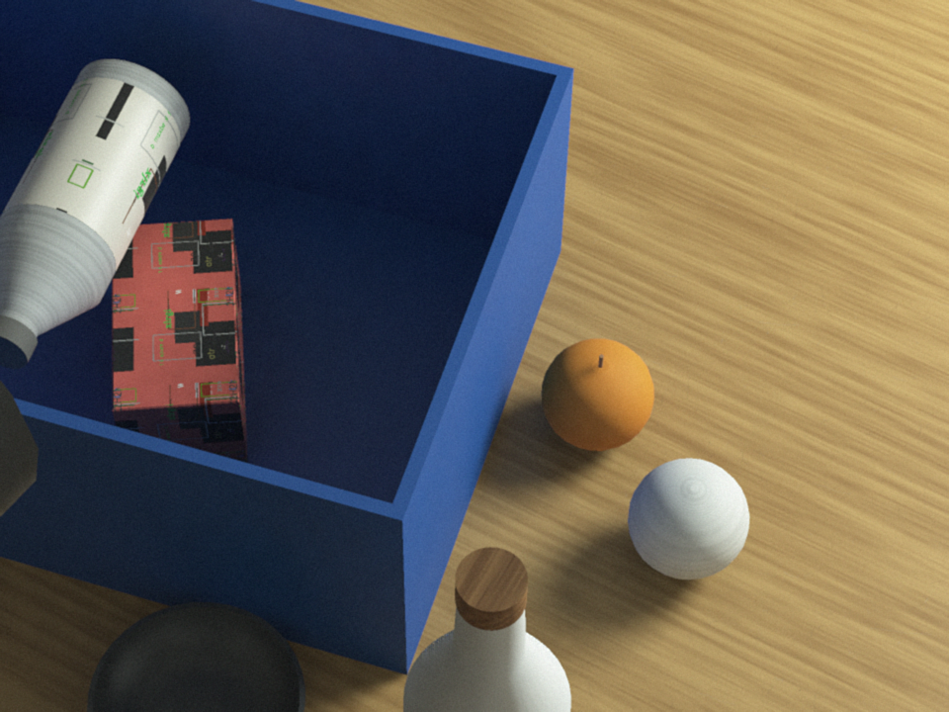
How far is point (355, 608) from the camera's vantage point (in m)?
1.206

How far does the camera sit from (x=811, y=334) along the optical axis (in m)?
1.380

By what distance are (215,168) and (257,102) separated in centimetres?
8.4

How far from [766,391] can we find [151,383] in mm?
360

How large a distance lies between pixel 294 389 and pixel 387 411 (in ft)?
0.187

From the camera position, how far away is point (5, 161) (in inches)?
56.80

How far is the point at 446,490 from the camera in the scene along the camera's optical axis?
1.220 meters

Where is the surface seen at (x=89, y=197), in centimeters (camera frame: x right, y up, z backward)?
(-21.1, 8.7, -126.4)

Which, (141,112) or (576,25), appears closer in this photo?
(141,112)

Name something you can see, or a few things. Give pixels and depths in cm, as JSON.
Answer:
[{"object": "bottle", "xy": [83, 199], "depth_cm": 126.2}, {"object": "ball", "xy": [688, 518], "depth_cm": 123.8}]

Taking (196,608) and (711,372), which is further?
(711,372)

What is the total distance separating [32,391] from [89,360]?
0.038 metres

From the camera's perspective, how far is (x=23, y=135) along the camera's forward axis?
1454mm

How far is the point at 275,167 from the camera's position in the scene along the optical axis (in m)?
1.420

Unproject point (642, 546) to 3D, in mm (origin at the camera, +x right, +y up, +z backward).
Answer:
(91, -104, -1256)

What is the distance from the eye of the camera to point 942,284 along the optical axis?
1402 millimetres

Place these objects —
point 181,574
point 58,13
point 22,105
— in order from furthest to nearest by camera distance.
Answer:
point 22,105, point 58,13, point 181,574

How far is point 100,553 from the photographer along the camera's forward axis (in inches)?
49.09
